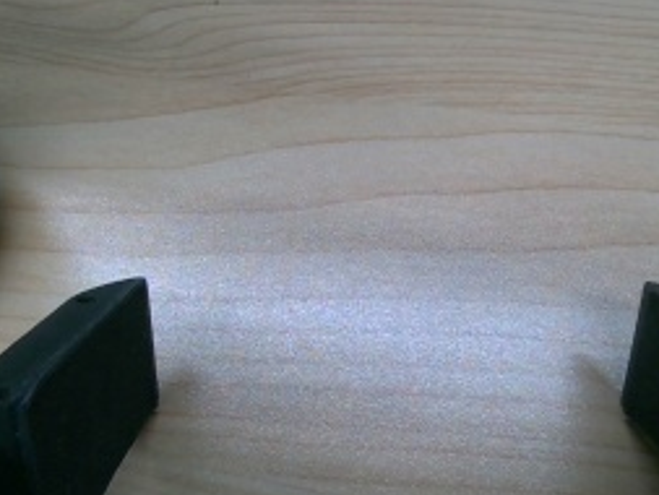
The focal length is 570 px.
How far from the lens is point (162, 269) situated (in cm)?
6.9

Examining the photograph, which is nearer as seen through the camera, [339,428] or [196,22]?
[339,428]

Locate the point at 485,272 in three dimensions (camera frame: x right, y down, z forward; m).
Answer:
(0.019, 0.003, 0.067)

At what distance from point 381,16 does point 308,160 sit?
0.028 meters

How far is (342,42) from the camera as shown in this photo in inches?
3.33

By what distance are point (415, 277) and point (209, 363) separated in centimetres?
2.6

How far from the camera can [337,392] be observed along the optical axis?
2.39 inches

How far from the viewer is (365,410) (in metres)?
0.060

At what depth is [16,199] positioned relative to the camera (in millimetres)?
74

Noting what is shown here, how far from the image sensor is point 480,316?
64mm

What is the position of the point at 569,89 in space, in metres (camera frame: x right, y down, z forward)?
(0.034, -0.022, 0.079)

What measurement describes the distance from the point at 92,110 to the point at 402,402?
58 millimetres

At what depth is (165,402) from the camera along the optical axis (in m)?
0.060

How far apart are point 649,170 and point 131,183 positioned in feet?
0.221

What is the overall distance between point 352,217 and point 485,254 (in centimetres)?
1.7

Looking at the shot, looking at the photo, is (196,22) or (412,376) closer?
(412,376)

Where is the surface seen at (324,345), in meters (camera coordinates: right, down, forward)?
(-0.001, 0.011, 0.063)

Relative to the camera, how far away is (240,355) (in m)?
0.063

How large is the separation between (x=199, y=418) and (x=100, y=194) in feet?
0.107

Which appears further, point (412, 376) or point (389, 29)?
point (389, 29)

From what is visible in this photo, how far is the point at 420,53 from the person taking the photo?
0.273ft
